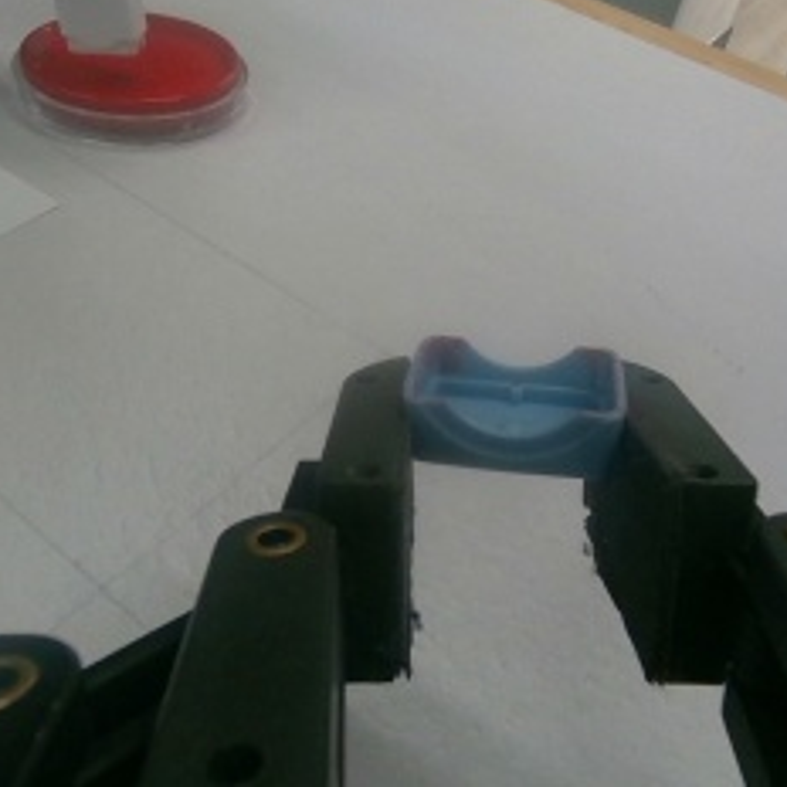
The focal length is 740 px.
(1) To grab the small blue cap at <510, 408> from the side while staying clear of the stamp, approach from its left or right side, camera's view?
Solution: right
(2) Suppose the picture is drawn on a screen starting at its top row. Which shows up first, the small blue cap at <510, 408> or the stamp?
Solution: the stamp
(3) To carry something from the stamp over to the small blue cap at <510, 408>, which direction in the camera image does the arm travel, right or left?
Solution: right
